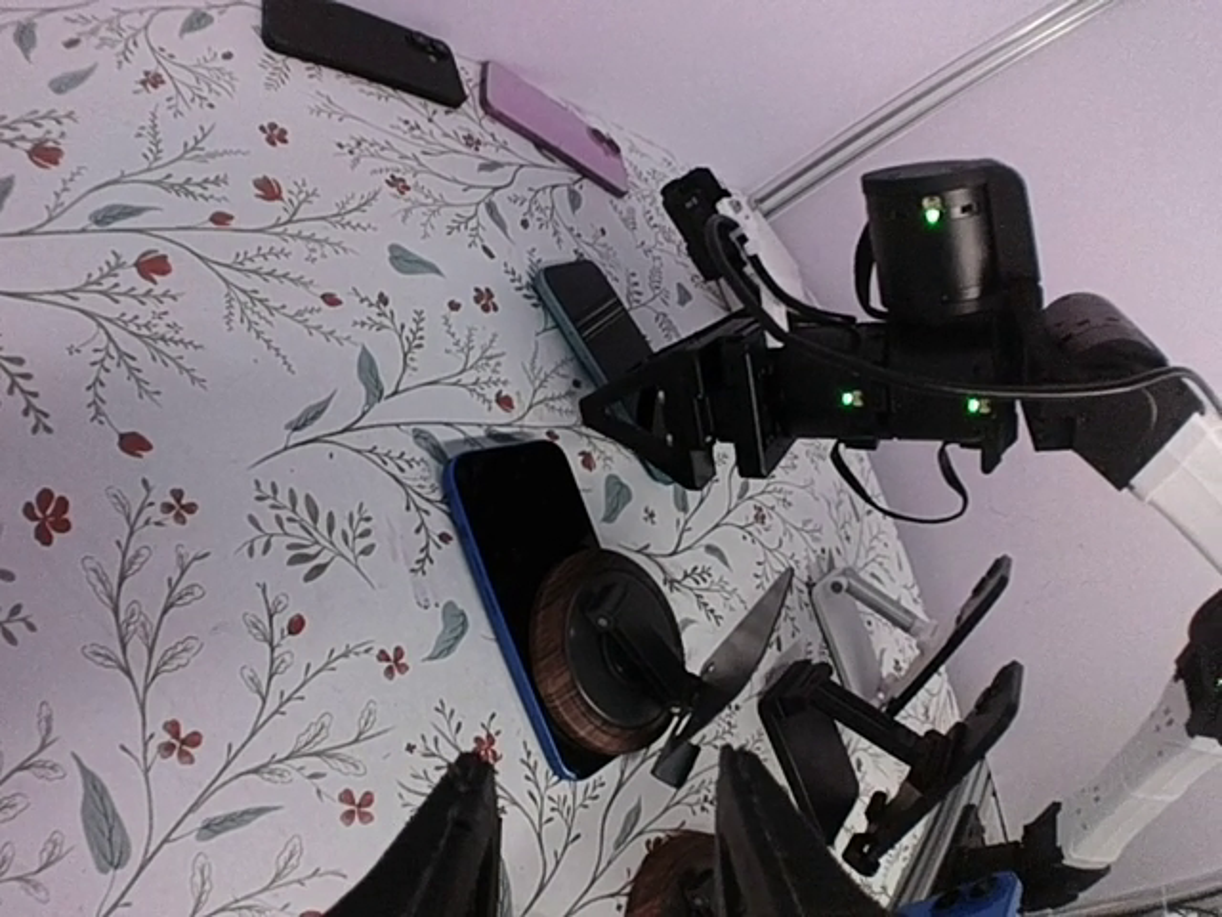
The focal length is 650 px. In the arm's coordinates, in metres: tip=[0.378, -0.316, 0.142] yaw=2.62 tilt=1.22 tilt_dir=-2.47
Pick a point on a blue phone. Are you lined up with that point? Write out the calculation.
Blue phone: at (516, 501)
Going straight down, the gripper lands at: (304, 788)
Gap right in the picture: about 0.067 m
Gap up in the picture: about 0.131 m
Picture right, in the arm's axes = (cos(yaw), sin(yaw)) = (cos(2.62), sin(2.62)) = (-0.867, 0.498)
Picture up, in the arm's axes = (-sin(yaw), cos(yaw)) = (-0.498, -0.867)
Move = gap right * picture right + gap up * picture up = 0.067 * (-0.867, 0.498) + 0.131 * (-0.498, -0.867) = (-0.123, -0.080) m
Target = tip + move = (0.378, -0.316) + (-0.123, -0.080) = (0.255, -0.396) m
Length of the move = sqrt((-0.123)^2 + (-0.080)^2) = 0.147 m
Lined up (within 0.02 m)? 0.147 >= 0.02, so no
